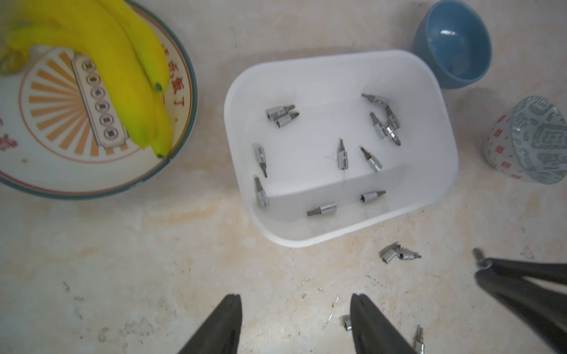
If you stood in front of the camera looking at it, would the plate at 61,183 be on your right? yes
Suppose a robot drags the plate at 61,183 a little to the left. Relative to the image, is that toward the centre or away from the centre? away from the centre
